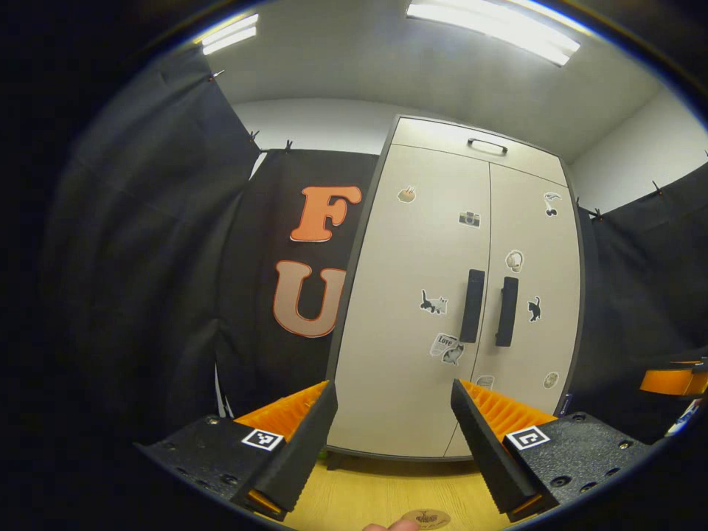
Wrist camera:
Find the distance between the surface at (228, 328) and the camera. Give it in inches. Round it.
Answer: Roughly 33 inches
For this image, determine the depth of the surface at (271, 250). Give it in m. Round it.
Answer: Roughly 0.97 metres
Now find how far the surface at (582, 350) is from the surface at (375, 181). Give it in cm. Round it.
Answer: Roughly 100 centimetres
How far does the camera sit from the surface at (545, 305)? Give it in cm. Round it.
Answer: Roughly 34 centimetres
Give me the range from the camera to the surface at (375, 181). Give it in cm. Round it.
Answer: Roughly 48 centimetres
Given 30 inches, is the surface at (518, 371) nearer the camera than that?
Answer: Yes
